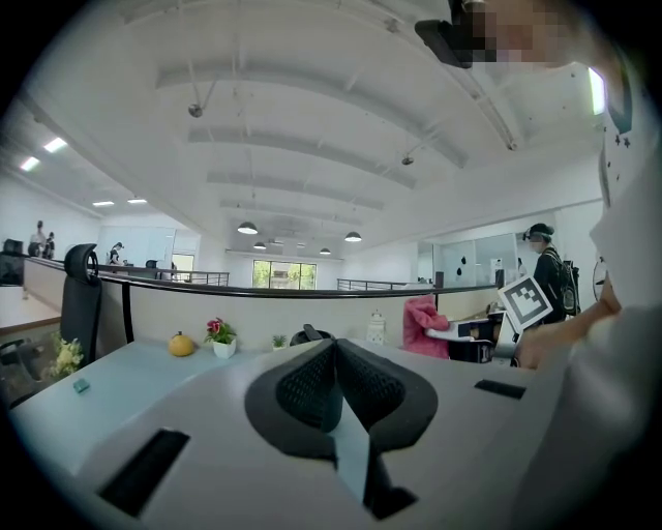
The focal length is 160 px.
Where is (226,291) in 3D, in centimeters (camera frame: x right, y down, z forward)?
(-43.0, 11.4, 57.0)

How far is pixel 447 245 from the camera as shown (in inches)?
178.17

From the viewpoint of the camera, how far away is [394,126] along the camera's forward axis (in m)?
1.92

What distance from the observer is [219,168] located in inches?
121.24

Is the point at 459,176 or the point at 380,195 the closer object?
the point at 459,176

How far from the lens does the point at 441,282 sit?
10.237ft

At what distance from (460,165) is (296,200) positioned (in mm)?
4472

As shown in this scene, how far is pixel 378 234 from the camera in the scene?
5548mm

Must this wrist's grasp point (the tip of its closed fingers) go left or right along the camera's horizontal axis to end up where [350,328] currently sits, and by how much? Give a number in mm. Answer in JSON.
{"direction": "right", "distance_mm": 90}

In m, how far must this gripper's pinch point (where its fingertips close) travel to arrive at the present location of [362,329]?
0.72

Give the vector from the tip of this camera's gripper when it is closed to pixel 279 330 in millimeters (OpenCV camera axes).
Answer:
(-224, 234, 511)

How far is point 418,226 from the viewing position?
12.820 feet

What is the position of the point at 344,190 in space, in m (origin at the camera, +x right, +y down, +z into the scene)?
(0.439, -2.183, 4.404)

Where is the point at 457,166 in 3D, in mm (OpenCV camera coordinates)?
(2652, -2037, 2388)

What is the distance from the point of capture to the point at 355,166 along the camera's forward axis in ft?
10.26

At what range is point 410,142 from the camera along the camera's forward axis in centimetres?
234.5

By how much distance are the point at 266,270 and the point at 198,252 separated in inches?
107.02

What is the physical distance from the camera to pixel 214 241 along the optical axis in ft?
16.18

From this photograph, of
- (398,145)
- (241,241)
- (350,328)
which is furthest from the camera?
(241,241)

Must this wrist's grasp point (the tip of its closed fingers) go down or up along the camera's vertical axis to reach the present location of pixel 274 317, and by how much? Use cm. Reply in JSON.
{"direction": "down", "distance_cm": 17.2}

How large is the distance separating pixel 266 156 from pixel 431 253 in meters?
5.54

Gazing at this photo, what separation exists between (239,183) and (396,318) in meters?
4.69

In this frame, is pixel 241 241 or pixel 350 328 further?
pixel 241 241

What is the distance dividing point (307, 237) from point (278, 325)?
6379mm

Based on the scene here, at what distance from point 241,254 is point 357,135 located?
5.82 meters

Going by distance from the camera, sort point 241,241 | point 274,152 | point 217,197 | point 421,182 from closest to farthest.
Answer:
point 274,152 → point 421,182 → point 217,197 → point 241,241
